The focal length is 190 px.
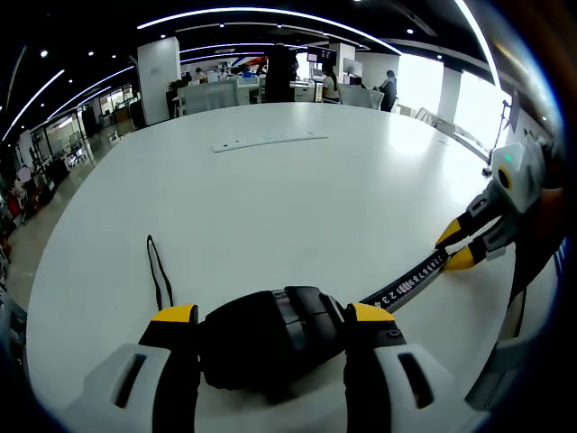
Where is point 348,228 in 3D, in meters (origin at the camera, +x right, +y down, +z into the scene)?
(0.083, 0.010, 0.226)

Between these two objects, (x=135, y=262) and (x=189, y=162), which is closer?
(x=135, y=262)

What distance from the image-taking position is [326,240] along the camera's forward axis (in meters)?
0.211

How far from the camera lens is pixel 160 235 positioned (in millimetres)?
207

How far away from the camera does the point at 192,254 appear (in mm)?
191

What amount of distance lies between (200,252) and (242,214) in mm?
74

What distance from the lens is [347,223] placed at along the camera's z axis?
0.764ft

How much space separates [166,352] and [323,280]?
0.150 metres

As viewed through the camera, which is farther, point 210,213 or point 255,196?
point 255,196

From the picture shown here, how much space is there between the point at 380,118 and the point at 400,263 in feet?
3.286

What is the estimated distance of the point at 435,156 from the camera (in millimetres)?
503

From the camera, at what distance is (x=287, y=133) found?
1.592 ft

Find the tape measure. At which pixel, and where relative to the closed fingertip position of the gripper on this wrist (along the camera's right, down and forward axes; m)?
(270, 348), offset (-0.008, -0.008, -0.052)

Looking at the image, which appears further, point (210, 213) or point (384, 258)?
point (210, 213)

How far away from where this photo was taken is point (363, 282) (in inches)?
6.73

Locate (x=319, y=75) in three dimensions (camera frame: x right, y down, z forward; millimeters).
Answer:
(767, -2894, 2932)

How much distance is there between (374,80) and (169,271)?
19.860 ft

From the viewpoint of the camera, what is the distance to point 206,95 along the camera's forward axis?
1.224m
